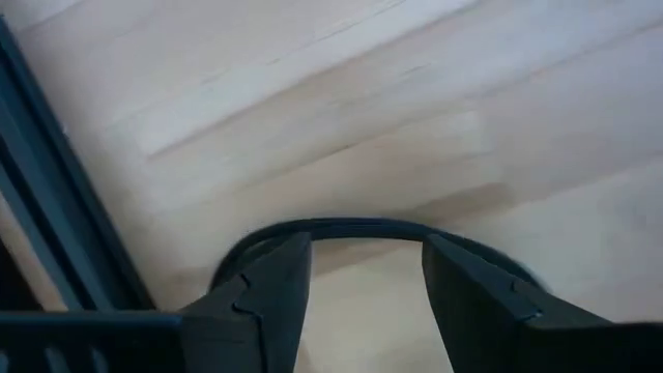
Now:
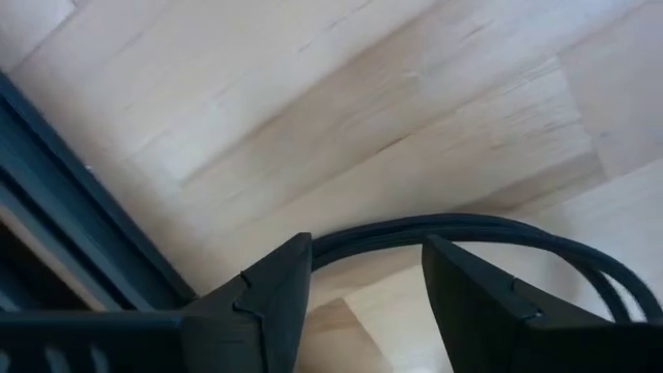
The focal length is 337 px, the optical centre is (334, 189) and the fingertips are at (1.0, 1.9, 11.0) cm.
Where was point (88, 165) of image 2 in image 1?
[65, 127]
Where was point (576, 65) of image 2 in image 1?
[486, 111]
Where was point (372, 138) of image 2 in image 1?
[328, 140]
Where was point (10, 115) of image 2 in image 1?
[7, 72]
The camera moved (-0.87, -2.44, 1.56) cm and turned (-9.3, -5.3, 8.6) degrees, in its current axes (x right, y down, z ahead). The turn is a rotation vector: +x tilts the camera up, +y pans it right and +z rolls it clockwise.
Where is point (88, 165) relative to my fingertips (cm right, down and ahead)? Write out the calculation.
Match in image 1: (65, 127)
Lens distortion: small
Without the rotation = (65, 127) rotated by (9.3, 5.3, -8.6) degrees = (95, 113)
Parallax in y = 113 - 165 = -52 px
Pixels from centre = 113 - 189 = -76 px
Depth = (focal length * move down - pixels from centre * move ahead) / parallax = (337 * (-2.44) - (-76) * 1.56) / (-52) = (-822.28 - (-118.56)) / (-52) = -703.72 / (-52) = 13.5 cm
Right of the camera ≈ -10.0 cm
Down from the camera ≈ -1.0 cm
From the fingertips = (right, down, depth) - fingertips = (-10.0, -1.0, 13.5) - (1.0, 1.9, 11.0) = (-11.0, -2.9, 2.5) cm
Between the fingers? no
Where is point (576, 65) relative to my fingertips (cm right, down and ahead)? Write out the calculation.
Match in image 1: (486, 111)
Lens distortion: small
Without the rotation = (486, 111) rotated by (9.3, 5.3, -8.6) degrees = (516, 18)
Parallax in x = 516 - 576 = -60 px
Pixels from centre = 516 - 334 = 182 px
Depth = (focal length * move right - pixels from centre * move ahead) / parallax = (337 * (-0.87) - 182 * 1.56) / (-60) = (-293.19 - 283.92) / (-60) = -577.11 / (-60) = 9.6 cm
Right of the camera = (x - centre x) * depth / focal length = (576 - 334) * 9.6 / 337 = 6.9 cm
Down from the camera = (y - centre y) * depth / focal length = (65 - 189) * 9.6 / 337 = -3.5 cm
From the fingertips = (right, down, depth) - fingertips = (6.9, -3.5, 9.6) - (1.0, 1.9, 11.0) = (5.9, -5.4, -1.4) cm
Between the fingers? no
